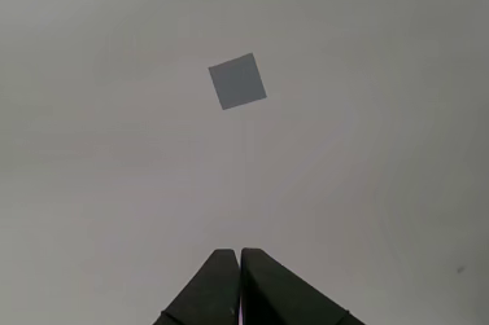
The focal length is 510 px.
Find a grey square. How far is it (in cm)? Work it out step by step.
Position in the image: (236, 79)
Edges: (215, 89), (259, 75)
Apparent span = √((259 − 215)² + (89 − 75)²) = 46 px
Actual span ≈ 2.3 cm
Distance from the camera = focal length × actual span ÷ apparent span = 510 × 2.3 ÷ 46 = 25.5 cm
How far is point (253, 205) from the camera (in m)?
0.25
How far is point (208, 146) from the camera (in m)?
0.25
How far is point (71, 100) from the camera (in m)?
0.25
